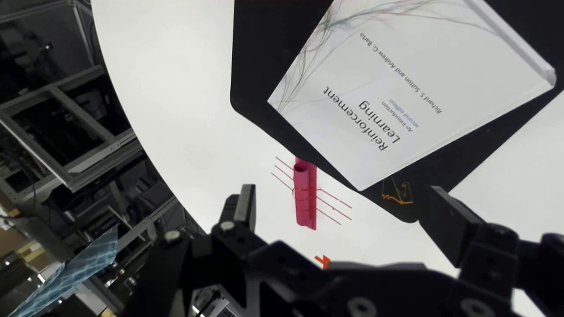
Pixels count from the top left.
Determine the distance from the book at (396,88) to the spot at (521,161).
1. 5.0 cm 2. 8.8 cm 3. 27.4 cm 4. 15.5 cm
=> 4
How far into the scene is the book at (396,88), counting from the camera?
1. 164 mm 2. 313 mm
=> 2
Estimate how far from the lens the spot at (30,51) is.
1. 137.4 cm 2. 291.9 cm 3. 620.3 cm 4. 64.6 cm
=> 2
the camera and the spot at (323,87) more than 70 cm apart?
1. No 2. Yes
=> 1
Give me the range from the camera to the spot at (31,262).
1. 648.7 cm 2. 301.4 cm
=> 2
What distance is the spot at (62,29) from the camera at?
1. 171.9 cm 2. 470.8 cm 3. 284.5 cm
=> 3
